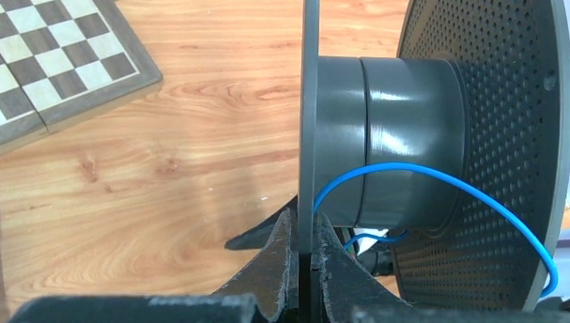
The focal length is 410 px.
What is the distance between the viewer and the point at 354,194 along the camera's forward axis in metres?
0.170

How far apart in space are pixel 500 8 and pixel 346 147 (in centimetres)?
7.3

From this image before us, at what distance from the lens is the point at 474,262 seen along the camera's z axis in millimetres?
144

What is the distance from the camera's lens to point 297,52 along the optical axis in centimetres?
63.6

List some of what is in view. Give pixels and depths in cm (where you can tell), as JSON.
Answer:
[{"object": "thin blue cable", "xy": [392, 166]}, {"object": "upright spool", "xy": [410, 132], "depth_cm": 16.1}]

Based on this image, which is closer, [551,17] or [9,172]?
[551,17]

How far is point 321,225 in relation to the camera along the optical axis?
12.7 cm

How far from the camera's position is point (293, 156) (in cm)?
57.2

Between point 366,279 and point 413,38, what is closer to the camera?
point 366,279

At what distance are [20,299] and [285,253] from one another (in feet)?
1.392

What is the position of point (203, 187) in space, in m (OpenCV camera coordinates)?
(-0.101, 0.033, 0.514)

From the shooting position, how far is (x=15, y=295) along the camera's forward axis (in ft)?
1.359

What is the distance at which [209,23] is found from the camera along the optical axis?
60.2 centimetres

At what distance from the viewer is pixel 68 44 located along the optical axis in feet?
1.622

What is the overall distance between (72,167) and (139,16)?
229 mm

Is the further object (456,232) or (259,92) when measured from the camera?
(259,92)

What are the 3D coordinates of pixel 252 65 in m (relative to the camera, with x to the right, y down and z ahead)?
(-0.047, -0.140, 0.601)

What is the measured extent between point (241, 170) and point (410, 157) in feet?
1.289
